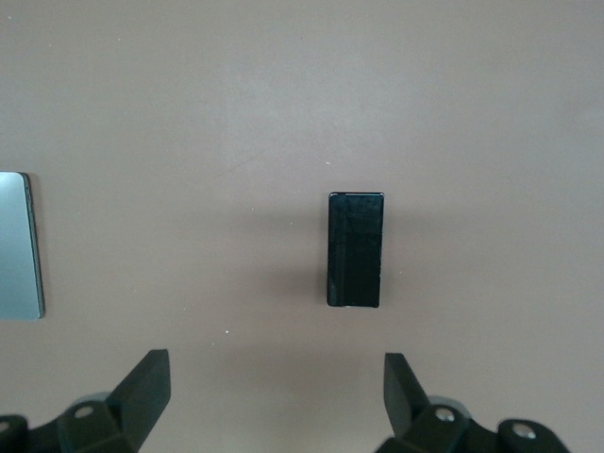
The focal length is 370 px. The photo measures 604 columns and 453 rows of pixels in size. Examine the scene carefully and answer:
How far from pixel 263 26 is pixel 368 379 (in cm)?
50.0

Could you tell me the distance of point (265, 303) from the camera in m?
0.516

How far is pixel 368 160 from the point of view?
47.5cm

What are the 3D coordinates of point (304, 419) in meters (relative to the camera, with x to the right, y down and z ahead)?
(0.000, 0.289, 0.548)

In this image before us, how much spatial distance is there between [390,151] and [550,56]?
0.731 feet

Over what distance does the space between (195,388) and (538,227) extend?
536 millimetres

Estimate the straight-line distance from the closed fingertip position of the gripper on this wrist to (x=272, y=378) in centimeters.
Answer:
41.0

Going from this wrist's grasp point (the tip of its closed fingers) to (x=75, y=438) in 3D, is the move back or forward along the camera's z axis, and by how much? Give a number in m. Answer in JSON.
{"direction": "back", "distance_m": 0.068}

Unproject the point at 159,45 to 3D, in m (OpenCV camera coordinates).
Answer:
(-0.183, -0.230, 0.457)

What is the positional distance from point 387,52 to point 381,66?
0.018 meters

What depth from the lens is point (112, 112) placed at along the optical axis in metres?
0.474

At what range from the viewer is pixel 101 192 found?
1.620ft

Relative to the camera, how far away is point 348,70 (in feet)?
1.493

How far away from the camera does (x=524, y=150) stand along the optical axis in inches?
18.31

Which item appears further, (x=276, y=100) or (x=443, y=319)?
(x=443, y=319)

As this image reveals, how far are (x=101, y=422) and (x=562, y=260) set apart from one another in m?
0.561

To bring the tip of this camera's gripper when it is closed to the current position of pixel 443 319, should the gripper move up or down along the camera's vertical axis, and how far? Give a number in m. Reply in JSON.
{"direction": "down", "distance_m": 0.069}

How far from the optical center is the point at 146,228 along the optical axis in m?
0.501

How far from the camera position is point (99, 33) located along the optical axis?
1.498 ft

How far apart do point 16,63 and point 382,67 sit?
469mm

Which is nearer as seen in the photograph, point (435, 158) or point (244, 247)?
point (435, 158)

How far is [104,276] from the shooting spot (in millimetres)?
516

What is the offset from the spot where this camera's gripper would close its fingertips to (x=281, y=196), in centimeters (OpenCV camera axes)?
(-1.9, -10.1, 32.4)

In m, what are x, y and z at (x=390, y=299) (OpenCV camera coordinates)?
(0.120, 0.100, 0.509)

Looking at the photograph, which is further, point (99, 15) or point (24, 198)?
point (24, 198)
